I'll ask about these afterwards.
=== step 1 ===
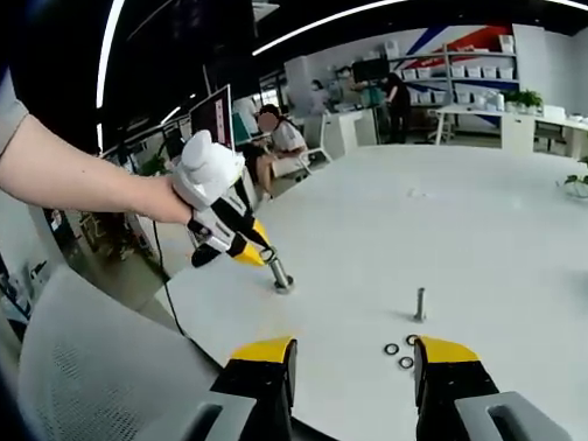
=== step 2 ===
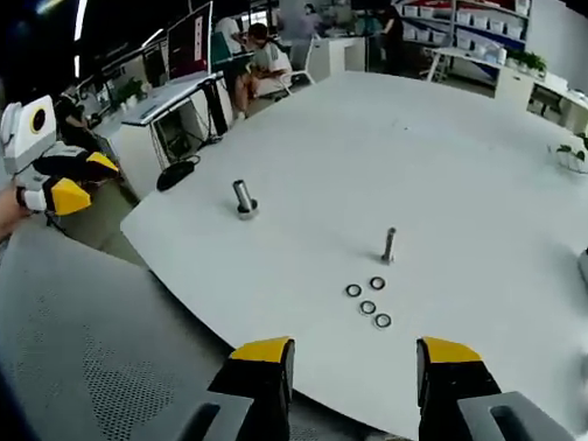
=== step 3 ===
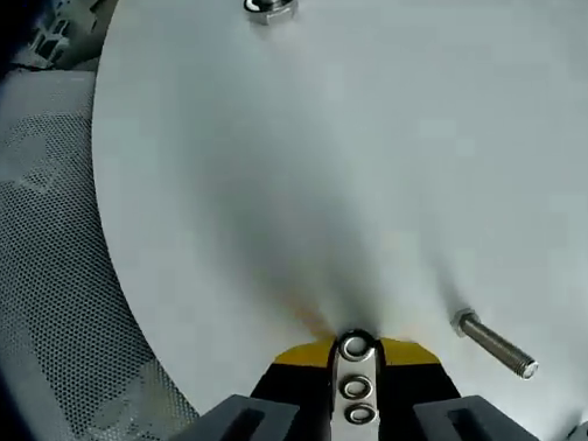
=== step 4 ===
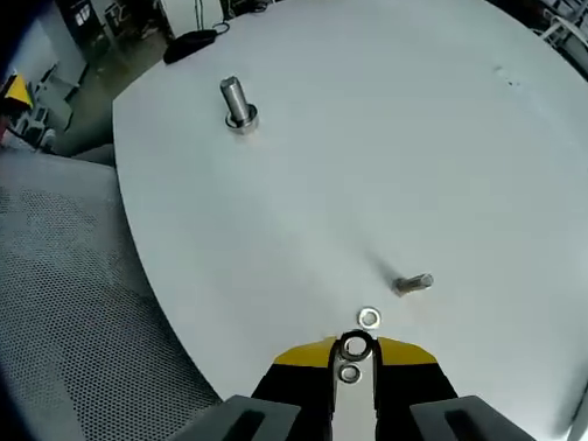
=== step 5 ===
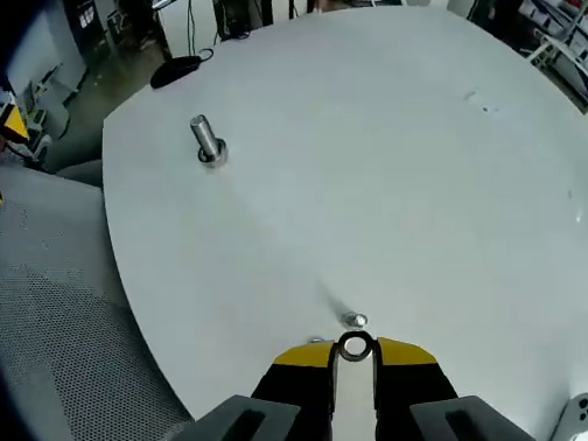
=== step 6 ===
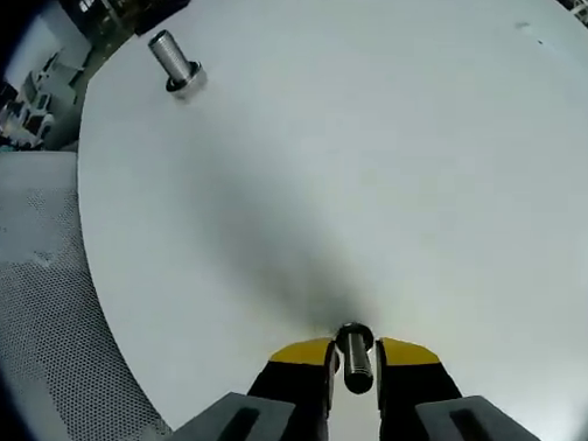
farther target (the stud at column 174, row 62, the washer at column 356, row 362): the stud
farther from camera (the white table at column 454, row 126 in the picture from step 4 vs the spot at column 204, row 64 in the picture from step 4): the spot at column 204, row 64 in the picture from step 4
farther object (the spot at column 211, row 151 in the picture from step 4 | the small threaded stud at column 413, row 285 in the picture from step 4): the spot at column 211, row 151 in the picture from step 4
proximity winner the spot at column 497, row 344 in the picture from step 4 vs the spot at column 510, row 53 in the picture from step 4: the spot at column 497, row 344 in the picture from step 4
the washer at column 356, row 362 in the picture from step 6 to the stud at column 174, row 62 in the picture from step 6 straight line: 22.4 cm
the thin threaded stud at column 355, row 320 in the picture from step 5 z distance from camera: 19.3 cm
